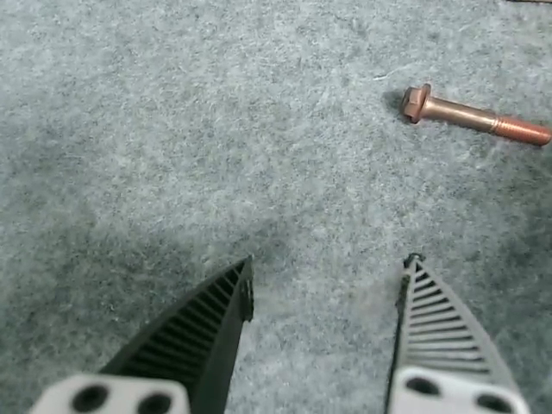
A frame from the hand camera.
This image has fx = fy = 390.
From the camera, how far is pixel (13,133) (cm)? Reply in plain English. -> The distance between the lens and pixel (13,133) is 22.0 cm.
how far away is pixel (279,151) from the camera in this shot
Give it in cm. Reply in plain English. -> Seen from the camera, pixel (279,151) lies at a depth of 20.6 cm.
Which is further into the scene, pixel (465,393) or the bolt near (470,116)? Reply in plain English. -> Comparing the bolt near (470,116) and pixel (465,393), the more distant object is the bolt near (470,116).
